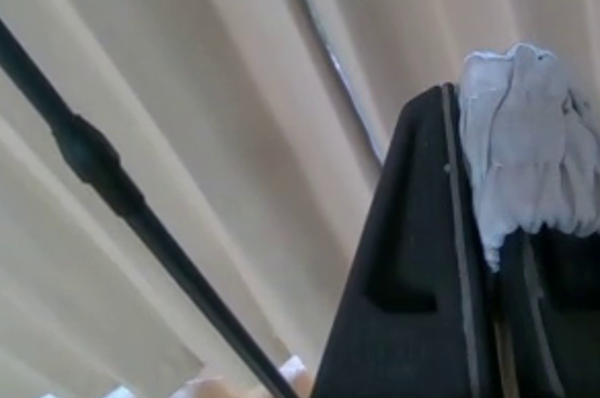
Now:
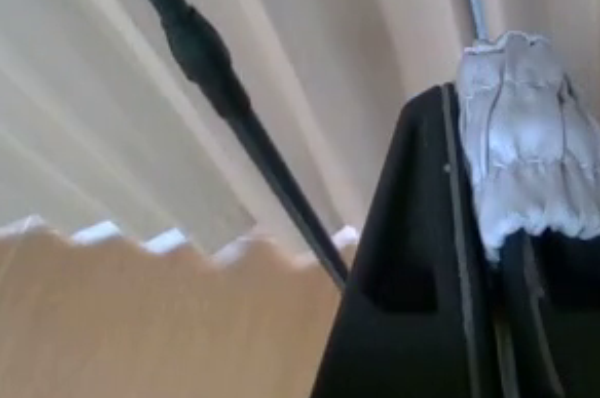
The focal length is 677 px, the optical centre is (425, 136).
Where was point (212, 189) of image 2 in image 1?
[152, 333]
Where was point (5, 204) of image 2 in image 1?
out of view
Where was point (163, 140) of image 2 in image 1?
[95, 287]
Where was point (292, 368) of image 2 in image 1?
out of view
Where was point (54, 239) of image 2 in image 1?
out of view
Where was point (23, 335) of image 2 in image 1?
out of view
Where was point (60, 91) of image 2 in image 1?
out of view
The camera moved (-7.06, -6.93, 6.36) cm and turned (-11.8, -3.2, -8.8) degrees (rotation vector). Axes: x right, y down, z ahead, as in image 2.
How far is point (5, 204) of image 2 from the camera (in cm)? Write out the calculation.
Match in image 1: out of view, so can't triangulate
Depth ≈ 137.3 cm
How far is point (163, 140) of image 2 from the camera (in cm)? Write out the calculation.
Match in image 1: (95, 287)
Lens distortion: small
Without the rotation = (95, 287) rotated by (11.8, 3.2, 8.8) degrees = (138, 97)
Parallax in y = 97 − 140 = -43 px
Pixels from centre = 97 − 136 = -39 px
Depth = (focal length × move down − pixels from centre × move ahead) / parallax = (677 × (-6.93) − (-39) × 6.36) / (-43) = (-4691.61 − (-248.04)) / (-43) = -4443.57 / (-43) = 103.3 cm
